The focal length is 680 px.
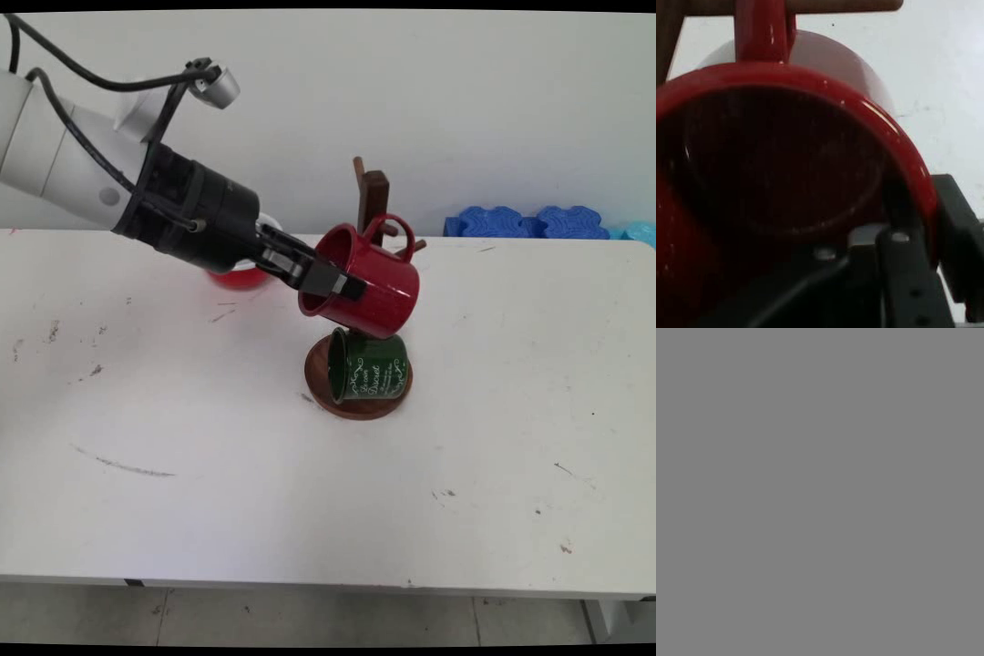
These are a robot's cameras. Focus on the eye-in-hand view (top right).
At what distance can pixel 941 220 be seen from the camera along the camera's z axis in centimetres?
17.4

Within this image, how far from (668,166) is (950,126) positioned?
425 millimetres

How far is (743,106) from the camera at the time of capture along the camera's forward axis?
0.231 metres

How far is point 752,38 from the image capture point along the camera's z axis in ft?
0.581

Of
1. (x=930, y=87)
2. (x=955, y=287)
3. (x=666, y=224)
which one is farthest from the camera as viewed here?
(x=930, y=87)

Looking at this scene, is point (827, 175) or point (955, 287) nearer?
point (955, 287)

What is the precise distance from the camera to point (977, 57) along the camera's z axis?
0.675m

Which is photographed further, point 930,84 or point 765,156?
point 930,84

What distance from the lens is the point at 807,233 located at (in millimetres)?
250

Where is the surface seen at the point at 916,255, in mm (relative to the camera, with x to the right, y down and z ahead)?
(20, 19, 140)

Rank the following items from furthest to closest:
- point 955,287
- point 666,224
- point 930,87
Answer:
1. point 930,87
2. point 666,224
3. point 955,287

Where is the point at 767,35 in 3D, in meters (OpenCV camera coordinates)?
(-0.014, -0.034, 0.177)

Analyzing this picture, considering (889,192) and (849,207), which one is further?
(849,207)

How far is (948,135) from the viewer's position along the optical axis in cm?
60.7

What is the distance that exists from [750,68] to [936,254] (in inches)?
2.62

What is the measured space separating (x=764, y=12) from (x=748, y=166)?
0.248 ft

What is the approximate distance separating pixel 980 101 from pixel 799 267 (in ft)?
1.746

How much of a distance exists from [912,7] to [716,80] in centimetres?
54.0

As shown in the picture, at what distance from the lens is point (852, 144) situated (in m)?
0.234

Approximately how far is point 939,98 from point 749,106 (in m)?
0.419

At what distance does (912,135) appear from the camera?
59.1 centimetres

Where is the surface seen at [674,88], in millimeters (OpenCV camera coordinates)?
(-36, -19, 168)

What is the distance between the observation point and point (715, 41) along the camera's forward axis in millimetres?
558
